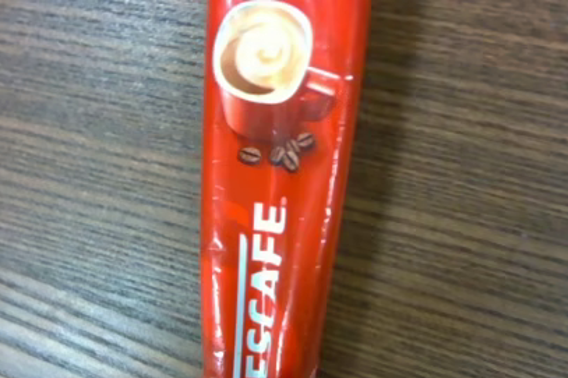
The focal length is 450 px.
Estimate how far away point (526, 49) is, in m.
0.077
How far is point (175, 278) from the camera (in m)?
0.105
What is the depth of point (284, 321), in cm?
8.6
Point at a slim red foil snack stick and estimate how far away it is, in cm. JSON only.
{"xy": [286, 46], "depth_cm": 7.6}
